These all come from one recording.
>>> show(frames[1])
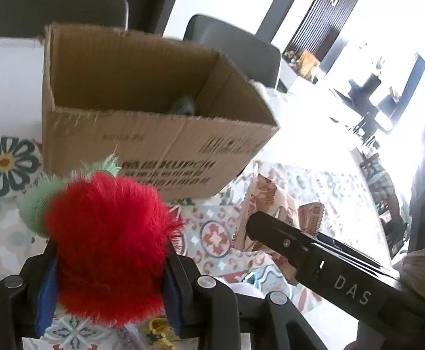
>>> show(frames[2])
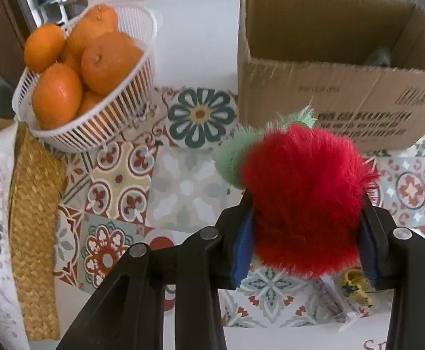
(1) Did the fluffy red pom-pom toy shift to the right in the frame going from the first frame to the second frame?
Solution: yes
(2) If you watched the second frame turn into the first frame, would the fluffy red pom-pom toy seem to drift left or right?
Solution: left
